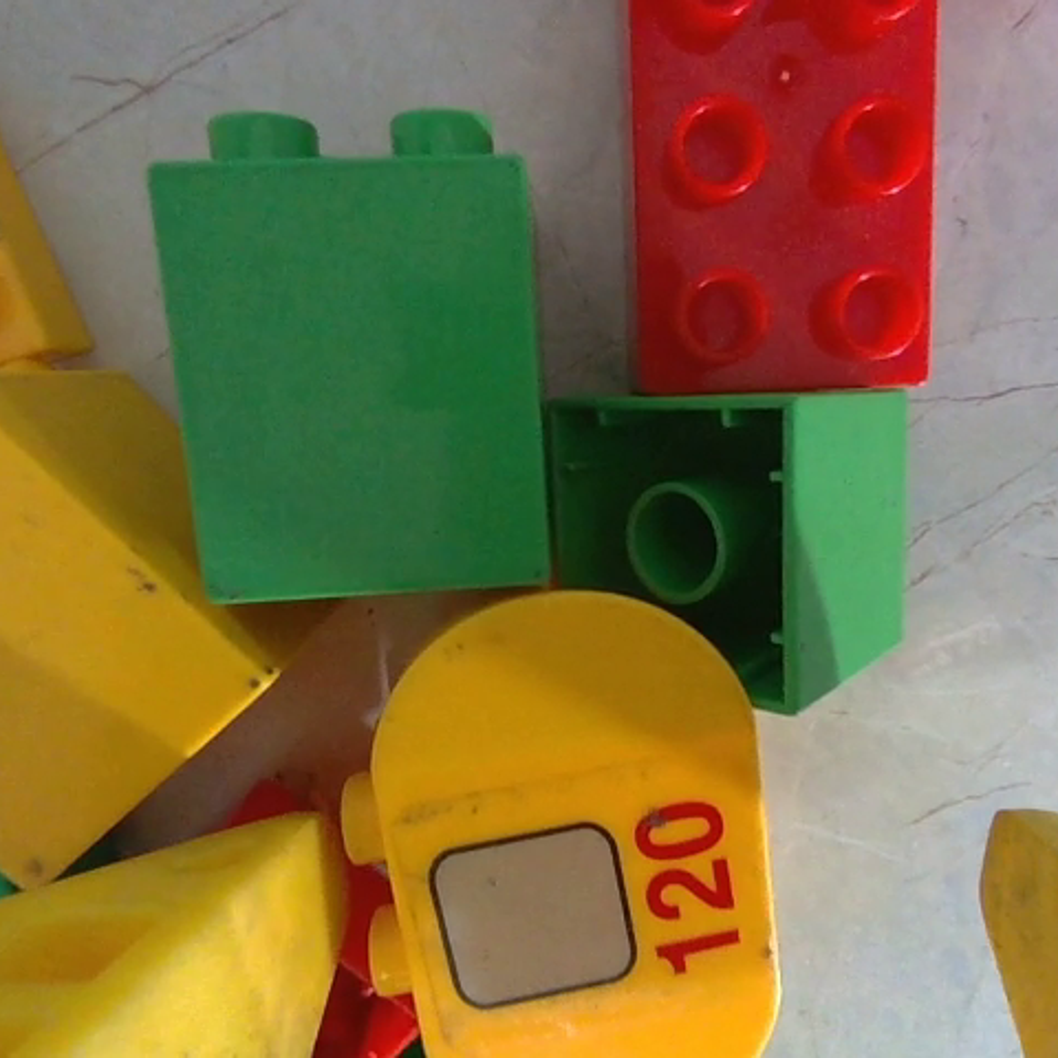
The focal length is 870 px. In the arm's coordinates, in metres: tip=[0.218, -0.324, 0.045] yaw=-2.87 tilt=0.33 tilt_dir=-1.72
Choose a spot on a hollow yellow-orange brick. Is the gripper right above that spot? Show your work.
Hollow yellow-orange brick: pixel (102, 666)
Spot straight below the gripper: (662, 859)
Offset right in the image ≈ -0.052 m
Offset up in the image ≈ 0.026 m
Image right, in the arm's axes = (cos(yaw), sin(yaw)) = (cos(-2.87), sin(-2.87)) = (-0.963, -0.268)
Image up, in the arm's axes = (-sin(yaw), cos(yaw)) = (0.268, -0.963)
Move = offset right × image right + offset up × image up = -0.052 × (-0.963, -0.268) + 0.026 × (0.268, -0.963) = (0.057, -0.011) m
New position = tip + move = (0.218, -0.324) + (0.057, -0.011) = (0.275, -0.335) m
Distance to move = √(0.057² + (-0.011)²) = 0.058 m
Lined up (within 0.02 m)? 0.058 ≥ 0.02, so no
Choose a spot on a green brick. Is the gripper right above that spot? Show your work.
Green brick: pixel (739, 512)
Spot straight below the gripper: (662, 859)
Offset right in the image ≈ 0.008 m
Offset up in the image ≈ 0.037 m
Image right, in the arm's axes = (cos(yaw), sin(yaw)) = (cos(-2.87), sin(-2.87)) = (-0.963, -0.268)
Image up, in the arm's axes = (-sin(yaw), cos(yaw)) = (0.268, -0.963)
Move = offset right × image right + offset up × image up = 0.008 × (-0.963, -0.268) + 0.037 × (0.268, -0.963) = (0.002, -0.038) m
New position = tip + move = (0.218, -0.324) + (0.002, -0.038) = (0.220, -0.362) m
Distance to move = √(0.002² + (-0.038)²) = 0.038 m
Lined up (within 0.02 m)? 0.038 ≥ 0.02, so no
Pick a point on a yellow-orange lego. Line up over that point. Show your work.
Yellow-orange lego: pixel (558, 803)
Spot straight below the gripper: (662, 859)
Offset right in the image ≈ -0.011 m
Offset up in the image ≈ 0.009 m
Image right, in the arm's axes = (cos(yaw), sin(yaw)) = (cos(-2.87), sin(-2.87)) = (-0.963, -0.268)
Image up, in the arm's axes = (-sin(yaw), cos(yaw)) = (0.268, -0.963)
Move = offset right × image right + offset up × image up = -0.011 × (-0.963, -0.268) + 0.009 × (0.268, -0.963) = (0.013, -0.006) m
New position = tip + move = (0.218, -0.324) + (0.013, -0.006) = (0.231, -0.330) m
Distance to move = √(0.013² + (-0.006)²) = 0.014 m
Lined up before moving (within 0.02 m)? 0.014 < 0.02, so yes
